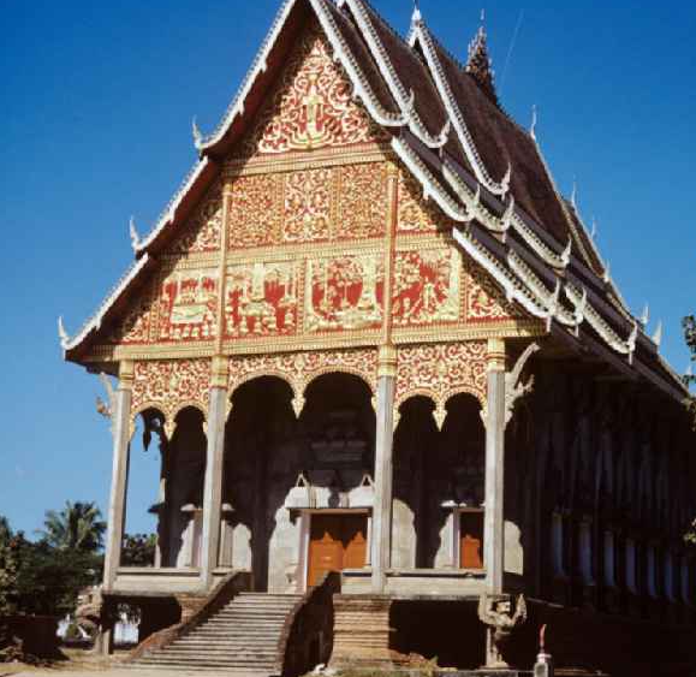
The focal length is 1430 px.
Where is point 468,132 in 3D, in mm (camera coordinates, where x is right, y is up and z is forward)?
(2806, 4802, 33123)

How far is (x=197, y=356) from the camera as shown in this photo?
29.9 meters

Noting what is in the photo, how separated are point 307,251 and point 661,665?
14.8 metres

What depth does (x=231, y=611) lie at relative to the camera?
90.8ft

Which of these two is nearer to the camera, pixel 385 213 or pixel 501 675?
pixel 501 675

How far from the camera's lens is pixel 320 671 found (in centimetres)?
2497

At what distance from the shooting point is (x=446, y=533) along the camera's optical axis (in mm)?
29194

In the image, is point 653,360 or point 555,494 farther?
point 653,360

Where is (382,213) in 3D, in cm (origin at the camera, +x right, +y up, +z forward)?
(70, 252, 2864)

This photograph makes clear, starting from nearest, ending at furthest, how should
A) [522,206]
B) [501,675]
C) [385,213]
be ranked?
[501,675] → [385,213] → [522,206]

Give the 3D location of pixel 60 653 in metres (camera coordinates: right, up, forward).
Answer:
(-6.00, -6.58, 30.23)

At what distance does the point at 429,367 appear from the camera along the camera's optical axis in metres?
27.3

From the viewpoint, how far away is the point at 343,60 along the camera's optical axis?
29.3m

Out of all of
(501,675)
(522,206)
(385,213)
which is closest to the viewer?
(501,675)

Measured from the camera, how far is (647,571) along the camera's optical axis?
1391 inches

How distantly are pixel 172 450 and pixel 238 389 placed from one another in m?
2.81

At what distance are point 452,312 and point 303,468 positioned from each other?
18.6ft

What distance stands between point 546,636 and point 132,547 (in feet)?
158

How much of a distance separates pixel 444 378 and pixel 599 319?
409cm

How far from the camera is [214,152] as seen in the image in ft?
99.6

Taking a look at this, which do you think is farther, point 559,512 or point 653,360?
point 653,360

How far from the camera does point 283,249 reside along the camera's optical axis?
96.7 feet

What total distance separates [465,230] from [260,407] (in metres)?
6.98
